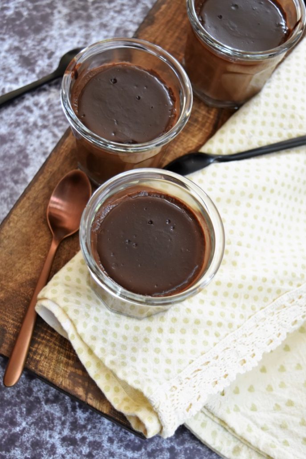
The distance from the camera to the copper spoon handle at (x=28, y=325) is 475 millimetres.
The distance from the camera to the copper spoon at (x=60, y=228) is 500 millimetres.
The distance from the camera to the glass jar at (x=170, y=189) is 479 millimetres.
